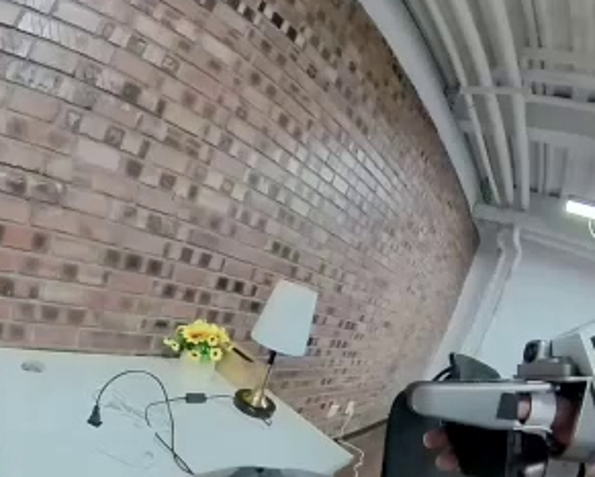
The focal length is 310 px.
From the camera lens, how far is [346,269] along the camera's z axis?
63.40 inches

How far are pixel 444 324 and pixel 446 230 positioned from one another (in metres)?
1.424

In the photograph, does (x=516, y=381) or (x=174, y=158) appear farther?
(x=174, y=158)

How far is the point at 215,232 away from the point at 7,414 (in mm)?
760

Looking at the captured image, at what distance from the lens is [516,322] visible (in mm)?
3114

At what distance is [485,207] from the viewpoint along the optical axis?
3163 mm

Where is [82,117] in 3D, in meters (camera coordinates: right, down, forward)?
(-0.495, -0.319, 0.646)

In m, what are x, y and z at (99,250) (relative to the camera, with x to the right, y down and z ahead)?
(-0.514, 0.010, 0.716)

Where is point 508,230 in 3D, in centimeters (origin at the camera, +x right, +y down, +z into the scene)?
(234.4, -19.0, 325.1)

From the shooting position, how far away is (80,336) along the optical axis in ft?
2.268

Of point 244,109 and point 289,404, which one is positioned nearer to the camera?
point 244,109

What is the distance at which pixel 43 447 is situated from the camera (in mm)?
322

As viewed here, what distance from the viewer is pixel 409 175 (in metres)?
1.929

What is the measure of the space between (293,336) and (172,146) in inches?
24.36

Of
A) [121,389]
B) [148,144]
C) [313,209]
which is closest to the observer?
[121,389]

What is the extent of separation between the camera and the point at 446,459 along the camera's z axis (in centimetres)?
20.7

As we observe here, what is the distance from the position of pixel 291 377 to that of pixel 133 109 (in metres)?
1.328

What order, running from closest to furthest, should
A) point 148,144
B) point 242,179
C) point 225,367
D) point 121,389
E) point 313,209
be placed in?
point 121,389 → point 148,144 → point 225,367 → point 242,179 → point 313,209

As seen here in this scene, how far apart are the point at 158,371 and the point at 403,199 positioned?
168.5 cm

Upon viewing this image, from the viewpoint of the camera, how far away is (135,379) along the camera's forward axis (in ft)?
2.242

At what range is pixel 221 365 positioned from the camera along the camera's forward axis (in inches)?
36.86

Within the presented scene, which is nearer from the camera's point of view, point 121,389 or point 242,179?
point 121,389

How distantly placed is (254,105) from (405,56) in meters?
1.110
